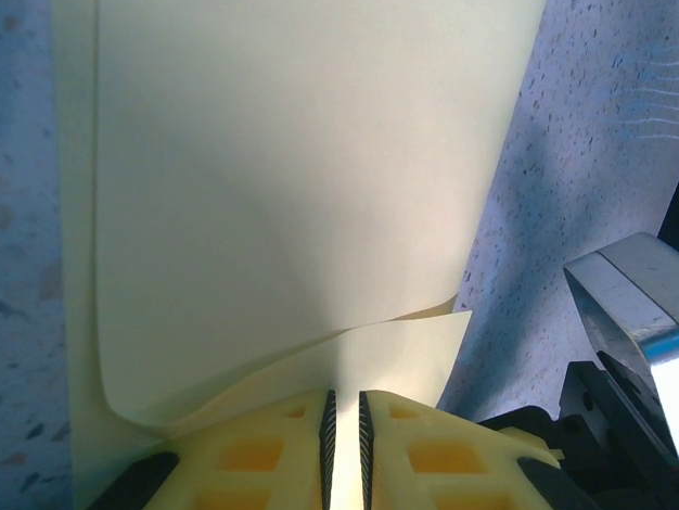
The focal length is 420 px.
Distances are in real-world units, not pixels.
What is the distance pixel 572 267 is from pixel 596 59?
91 mm

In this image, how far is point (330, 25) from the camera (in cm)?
6.5

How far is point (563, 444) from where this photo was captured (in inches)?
5.22

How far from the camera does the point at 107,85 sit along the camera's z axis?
0.046 m

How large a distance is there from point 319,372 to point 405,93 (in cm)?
5.9

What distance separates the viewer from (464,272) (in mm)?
129

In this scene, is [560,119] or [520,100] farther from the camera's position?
[560,119]

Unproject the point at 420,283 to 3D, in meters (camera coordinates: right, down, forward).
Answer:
(0.021, 0.007, 0.110)

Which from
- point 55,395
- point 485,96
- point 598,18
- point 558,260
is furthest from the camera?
point 558,260

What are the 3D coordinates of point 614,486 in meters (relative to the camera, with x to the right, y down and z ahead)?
(0.083, 0.070, 0.126)

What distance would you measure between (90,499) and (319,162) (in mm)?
62

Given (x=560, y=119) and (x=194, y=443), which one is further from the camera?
(x=560, y=119)

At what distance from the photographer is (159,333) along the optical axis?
0.199ft

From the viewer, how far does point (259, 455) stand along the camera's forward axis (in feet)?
0.222

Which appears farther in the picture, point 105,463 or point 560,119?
point 560,119

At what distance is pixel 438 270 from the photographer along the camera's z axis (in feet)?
0.377

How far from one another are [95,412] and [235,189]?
0.036 meters

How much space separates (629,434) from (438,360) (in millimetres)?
61

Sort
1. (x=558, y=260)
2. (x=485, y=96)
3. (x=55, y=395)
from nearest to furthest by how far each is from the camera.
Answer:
(x=55, y=395), (x=485, y=96), (x=558, y=260)

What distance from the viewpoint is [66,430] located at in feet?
0.180

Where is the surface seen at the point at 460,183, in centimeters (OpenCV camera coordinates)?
(3.1, -1.8, 10.9)

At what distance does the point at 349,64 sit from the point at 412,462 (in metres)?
0.063

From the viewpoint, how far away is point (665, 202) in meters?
0.438
